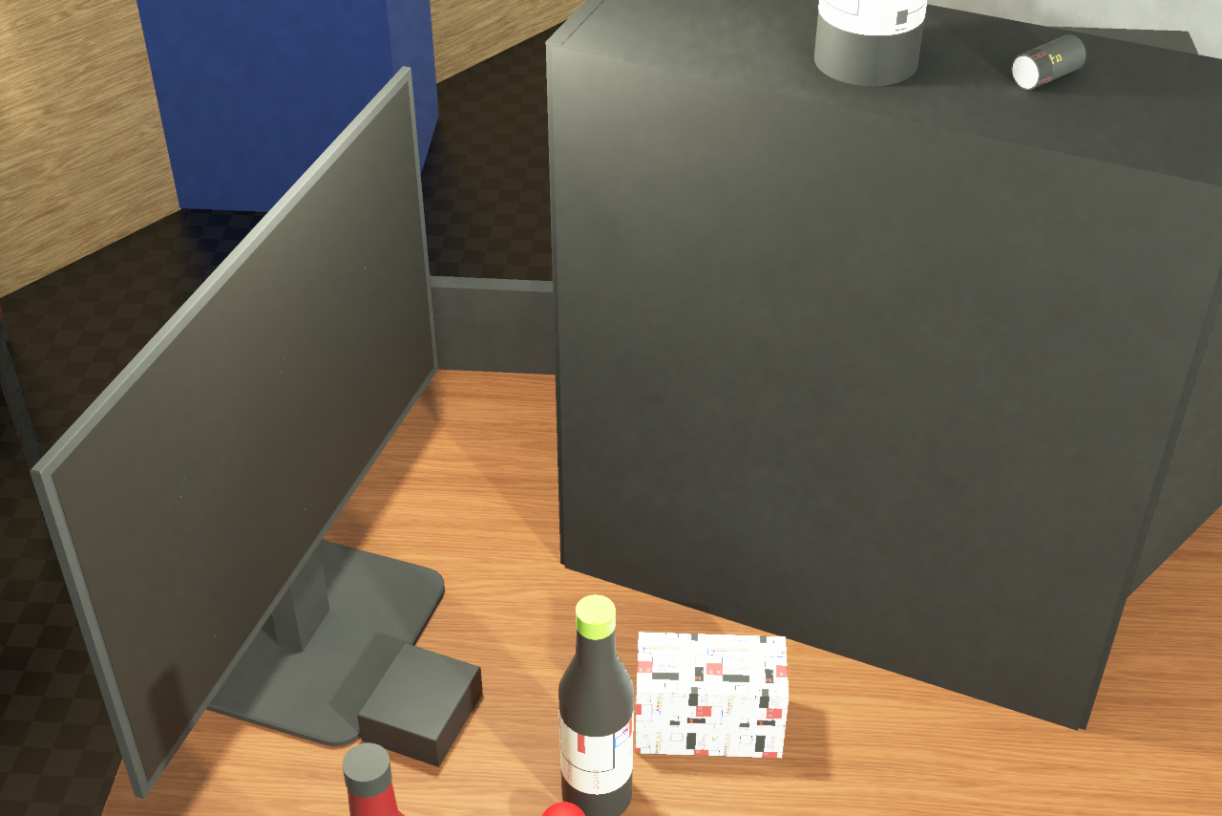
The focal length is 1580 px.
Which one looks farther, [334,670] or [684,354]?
[334,670]

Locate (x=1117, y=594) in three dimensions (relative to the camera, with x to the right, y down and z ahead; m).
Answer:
(0.412, 0.152, 1.286)

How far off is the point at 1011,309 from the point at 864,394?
0.497 feet

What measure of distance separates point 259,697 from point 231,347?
0.384 metres

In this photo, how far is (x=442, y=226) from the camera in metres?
3.502

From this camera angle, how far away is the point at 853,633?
4.725 feet

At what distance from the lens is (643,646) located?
136.3cm

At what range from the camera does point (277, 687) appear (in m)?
1.423

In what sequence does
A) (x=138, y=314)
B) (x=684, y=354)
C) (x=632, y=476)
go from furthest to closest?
(x=138, y=314) > (x=632, y=476) > (x=684, y=354)

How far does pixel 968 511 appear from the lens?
1.296 m

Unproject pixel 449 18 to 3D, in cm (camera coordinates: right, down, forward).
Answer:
(-40.1, -96.3, 391.8)

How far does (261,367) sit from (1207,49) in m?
2.876

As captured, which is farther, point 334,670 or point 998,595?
point 334,670

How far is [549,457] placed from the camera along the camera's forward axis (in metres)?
1.672

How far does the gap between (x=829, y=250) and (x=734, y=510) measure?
0.302 m

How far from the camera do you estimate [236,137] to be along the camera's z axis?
3.419 m

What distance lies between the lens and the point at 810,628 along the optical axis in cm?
145.9
